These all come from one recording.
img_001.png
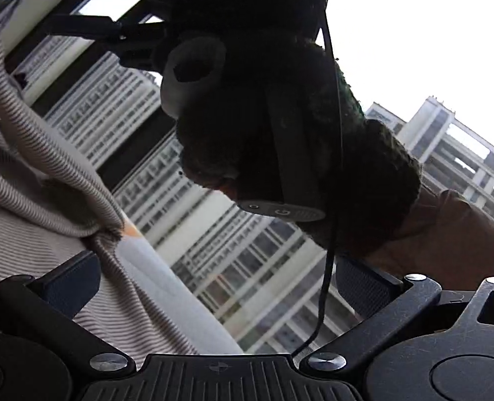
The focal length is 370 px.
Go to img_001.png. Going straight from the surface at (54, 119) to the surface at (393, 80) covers 1.54 metres.
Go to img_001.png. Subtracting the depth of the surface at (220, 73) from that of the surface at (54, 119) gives 1.41 metres.
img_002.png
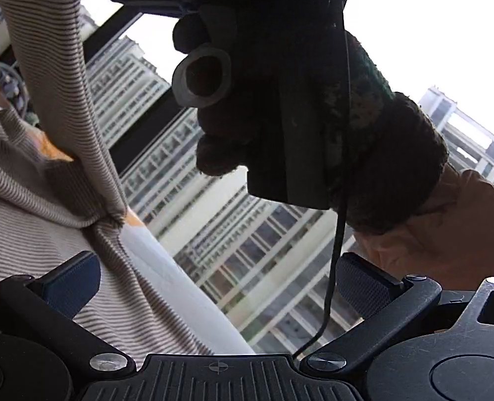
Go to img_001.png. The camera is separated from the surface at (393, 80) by 1.32 metres.
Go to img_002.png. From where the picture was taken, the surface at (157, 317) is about 0.34 metres away.
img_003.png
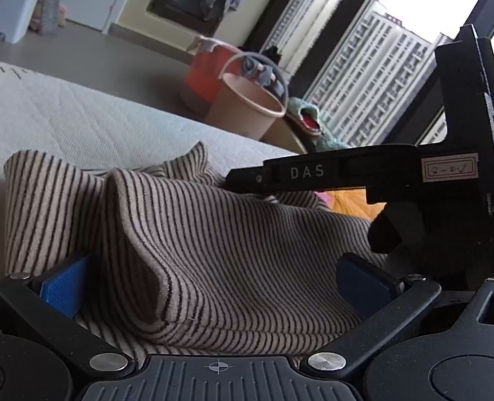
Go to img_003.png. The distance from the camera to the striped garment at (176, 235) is 0.14 metres.
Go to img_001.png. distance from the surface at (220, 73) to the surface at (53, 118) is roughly 1.73 metres
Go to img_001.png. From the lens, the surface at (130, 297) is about 0.33 metres away.
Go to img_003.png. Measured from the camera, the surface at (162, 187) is 0.15 metres away.
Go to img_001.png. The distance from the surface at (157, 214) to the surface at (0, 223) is 1.06 metres.
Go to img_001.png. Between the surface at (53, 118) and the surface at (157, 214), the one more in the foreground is the surface at (157, 214).
